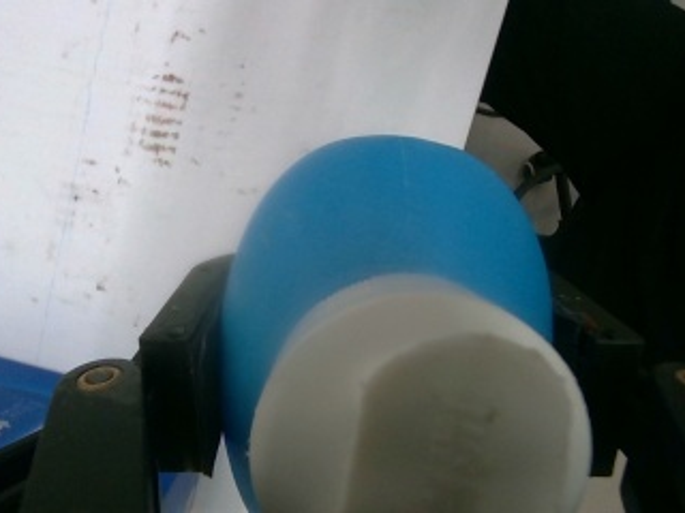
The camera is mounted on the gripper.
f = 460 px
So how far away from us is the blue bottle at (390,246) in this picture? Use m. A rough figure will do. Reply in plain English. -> The blue bottle at (390,246) lies at roughly 0.07 metres from the camera.
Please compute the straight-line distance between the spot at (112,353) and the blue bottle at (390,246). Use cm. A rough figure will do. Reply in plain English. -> Between the spot at (112,353) and the blue bottle at (390,246), the distance is 38 centimetres.
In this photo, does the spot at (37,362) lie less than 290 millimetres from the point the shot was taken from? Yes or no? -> No
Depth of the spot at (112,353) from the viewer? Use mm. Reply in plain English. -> In camera coordinates, the spot at (112,353) has a depth of 384 millimetres.
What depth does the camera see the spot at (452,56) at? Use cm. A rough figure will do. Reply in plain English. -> The z-distance from the camera to the spot at (452,56) is 37 centimetres.
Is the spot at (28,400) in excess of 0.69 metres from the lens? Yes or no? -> No
